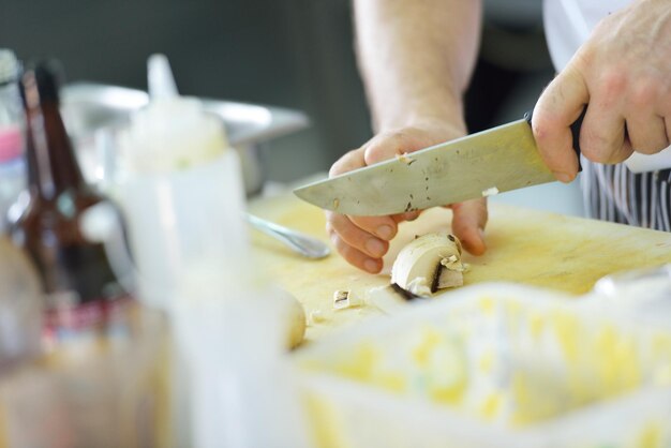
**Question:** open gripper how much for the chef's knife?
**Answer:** ~4 centimeters.

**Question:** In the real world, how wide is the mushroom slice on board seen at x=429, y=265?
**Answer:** ~6 centimeters.

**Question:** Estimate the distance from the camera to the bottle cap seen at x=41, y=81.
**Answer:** ~84 centimeters.

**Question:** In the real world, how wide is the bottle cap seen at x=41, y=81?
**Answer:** ~3 centimeters.

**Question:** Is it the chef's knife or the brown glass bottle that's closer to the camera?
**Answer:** The brown glass bottle.

